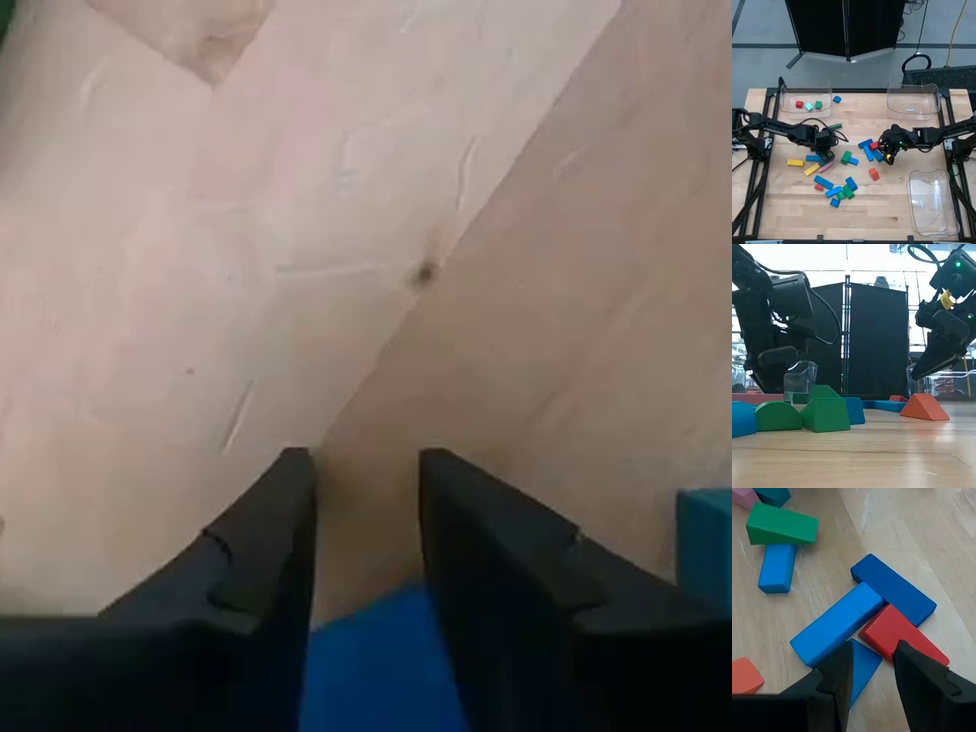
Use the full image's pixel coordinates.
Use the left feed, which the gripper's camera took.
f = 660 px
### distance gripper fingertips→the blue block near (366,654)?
Something like 2.7 centimeters.

